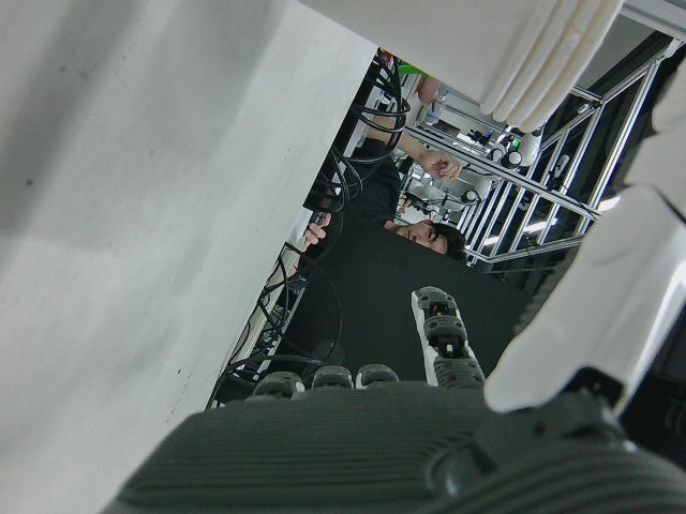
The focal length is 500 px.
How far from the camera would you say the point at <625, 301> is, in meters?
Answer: Somewhere near 0.077 m.
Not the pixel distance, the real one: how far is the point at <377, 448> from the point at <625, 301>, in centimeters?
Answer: Straight line: 4.6 cm.
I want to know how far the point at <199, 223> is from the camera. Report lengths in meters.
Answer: I'd say 0.249 m.
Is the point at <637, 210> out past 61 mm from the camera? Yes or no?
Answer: yes
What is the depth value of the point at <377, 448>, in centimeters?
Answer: Roughly 8.2 cm from the viewpoint.
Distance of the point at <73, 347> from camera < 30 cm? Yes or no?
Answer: yes
